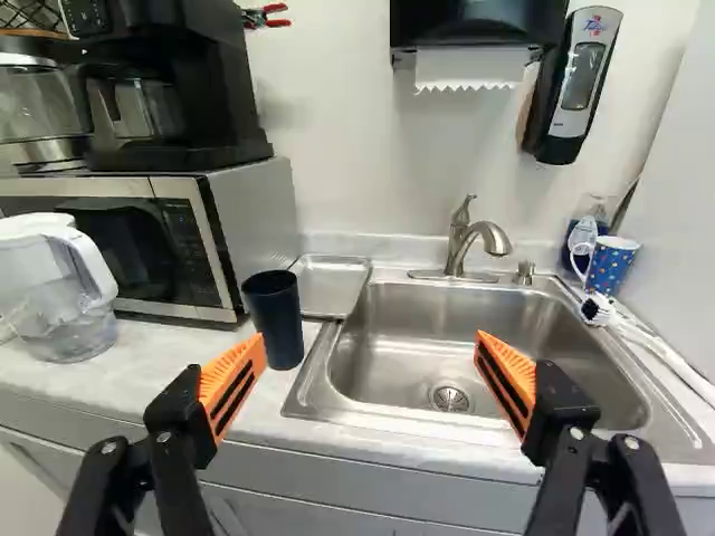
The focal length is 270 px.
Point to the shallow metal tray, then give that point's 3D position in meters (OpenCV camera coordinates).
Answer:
(332, 288), at (-0.101, 0.017, 0.726)

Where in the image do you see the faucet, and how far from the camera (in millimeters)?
[458, 239], 704 millimeters

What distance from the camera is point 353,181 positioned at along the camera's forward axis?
0.794 metres

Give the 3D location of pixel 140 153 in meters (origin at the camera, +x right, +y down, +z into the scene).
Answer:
(-0.426, -0.241, 0.482)

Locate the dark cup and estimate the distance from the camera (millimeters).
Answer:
[274,324], 438 millimeters

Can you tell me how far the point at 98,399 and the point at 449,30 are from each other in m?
0.856

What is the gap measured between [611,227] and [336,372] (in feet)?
2.680

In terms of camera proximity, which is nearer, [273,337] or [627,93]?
[273,337]

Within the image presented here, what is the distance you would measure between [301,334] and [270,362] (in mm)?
73

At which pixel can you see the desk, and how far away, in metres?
(135, 374), 0.477 metres

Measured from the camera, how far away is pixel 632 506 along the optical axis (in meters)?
0.080

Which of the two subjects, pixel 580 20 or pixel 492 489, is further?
pixel 580 20

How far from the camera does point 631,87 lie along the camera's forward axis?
1.926 feet

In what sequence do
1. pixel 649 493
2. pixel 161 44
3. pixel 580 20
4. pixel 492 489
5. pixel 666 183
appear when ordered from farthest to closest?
pixel 666 183 > pixel 580 20 > pixel 161 44 > pixel 492 489 > pixel 649 493

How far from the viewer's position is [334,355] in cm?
52.9

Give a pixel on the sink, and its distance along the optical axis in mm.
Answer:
(385,336), 813 mm

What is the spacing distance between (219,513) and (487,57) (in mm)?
975

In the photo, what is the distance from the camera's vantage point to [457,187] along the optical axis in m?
0.760

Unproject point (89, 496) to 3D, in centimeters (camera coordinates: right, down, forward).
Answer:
(-9.2, 7.0, 8.2)

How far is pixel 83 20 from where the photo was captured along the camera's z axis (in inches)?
15.15

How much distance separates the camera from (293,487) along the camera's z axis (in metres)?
0.417

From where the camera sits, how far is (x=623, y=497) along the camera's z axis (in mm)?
89
